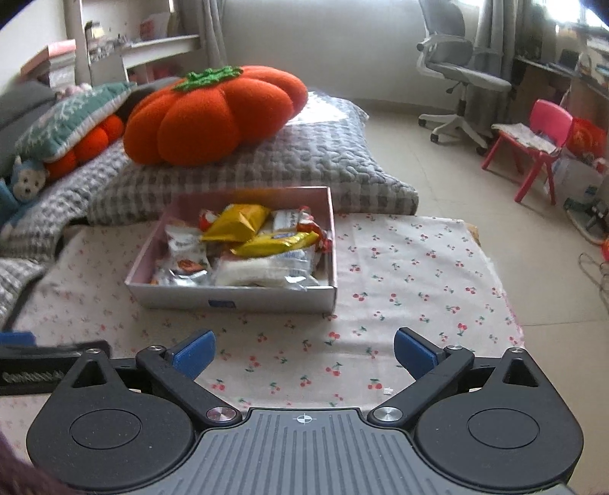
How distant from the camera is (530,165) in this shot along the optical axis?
126.3cm

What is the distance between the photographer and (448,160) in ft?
4.320

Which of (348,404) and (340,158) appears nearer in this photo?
(348,404)

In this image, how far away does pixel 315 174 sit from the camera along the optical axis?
43.1 centimetres

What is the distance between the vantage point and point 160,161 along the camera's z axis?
0.435 m

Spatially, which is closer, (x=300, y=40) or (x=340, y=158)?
(x=340, y=158)

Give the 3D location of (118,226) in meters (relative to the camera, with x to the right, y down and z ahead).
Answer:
(-0.360, -0.069, 0.456)

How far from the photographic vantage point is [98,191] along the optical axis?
457 millimetres

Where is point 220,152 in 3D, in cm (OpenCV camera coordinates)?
(-13.3, -17.1, 40.6)

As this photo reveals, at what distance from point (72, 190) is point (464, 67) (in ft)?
7.072

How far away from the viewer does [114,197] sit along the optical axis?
0.435 metres

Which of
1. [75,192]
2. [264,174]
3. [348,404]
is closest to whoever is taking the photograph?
[348,404]

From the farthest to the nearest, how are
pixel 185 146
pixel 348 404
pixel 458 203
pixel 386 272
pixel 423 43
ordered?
pixel 423 43 > pixel 458 203 > pixel 185 146 > pixel 386 272 > pixel 348 404

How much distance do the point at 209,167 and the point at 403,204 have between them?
33.2 centimetres

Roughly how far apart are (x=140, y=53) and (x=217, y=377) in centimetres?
158.3

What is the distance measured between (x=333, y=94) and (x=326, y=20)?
0.617 metres

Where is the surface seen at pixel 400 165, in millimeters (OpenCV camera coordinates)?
(457, -466, 1261)

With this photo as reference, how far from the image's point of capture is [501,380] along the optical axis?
62 millimetres

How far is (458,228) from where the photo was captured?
41.4 centimetres

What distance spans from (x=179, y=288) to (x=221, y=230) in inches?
3.81

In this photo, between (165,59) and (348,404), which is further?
(165,59)

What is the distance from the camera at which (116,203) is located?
17.17 inches

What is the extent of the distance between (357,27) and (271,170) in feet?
6.187
